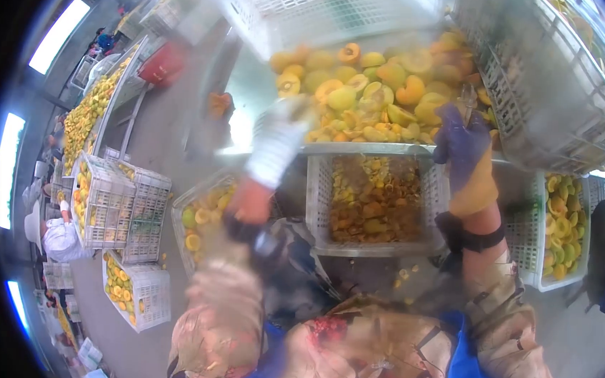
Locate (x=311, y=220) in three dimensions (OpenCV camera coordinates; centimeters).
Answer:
(2.3, 7.9, 54.2)

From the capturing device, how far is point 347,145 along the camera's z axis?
36.5cm

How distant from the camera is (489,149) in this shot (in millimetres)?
202

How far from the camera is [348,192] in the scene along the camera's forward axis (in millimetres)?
757

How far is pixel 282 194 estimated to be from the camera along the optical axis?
853 mm

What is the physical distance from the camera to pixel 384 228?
28.00 inches

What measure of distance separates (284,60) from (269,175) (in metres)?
0.38

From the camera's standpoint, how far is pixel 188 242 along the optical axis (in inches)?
27.14

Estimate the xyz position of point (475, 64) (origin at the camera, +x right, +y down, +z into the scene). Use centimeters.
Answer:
(38.4, -29.7, 32.1)

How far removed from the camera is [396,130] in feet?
1.14

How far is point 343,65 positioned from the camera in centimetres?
44.1

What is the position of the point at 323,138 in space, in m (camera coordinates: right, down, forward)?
(0.039, -0.095, 0.399)

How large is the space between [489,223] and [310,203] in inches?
16.23

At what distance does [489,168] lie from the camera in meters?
0.20

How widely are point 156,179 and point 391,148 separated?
3.832 ft
